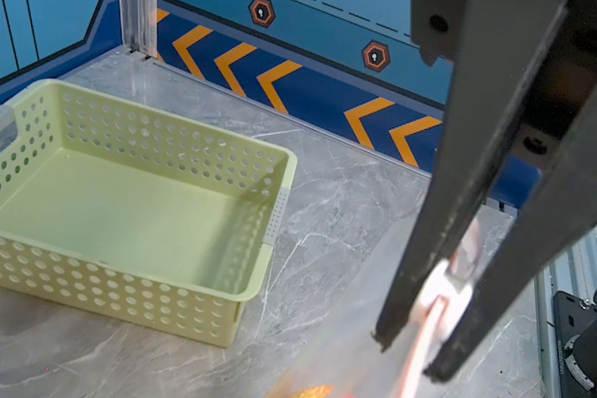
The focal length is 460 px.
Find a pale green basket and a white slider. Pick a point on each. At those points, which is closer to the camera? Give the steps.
Pale green basket: pixel (80, 280), depth ≈ 37.8 cm
White slider: pixel (449, 293), depth ≈ 10.4 cm
Depths: 10.4 < 37.8
Closer to the camera: white slider
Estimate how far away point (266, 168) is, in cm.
53.3
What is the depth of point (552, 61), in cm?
11.3
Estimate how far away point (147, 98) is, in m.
0.667
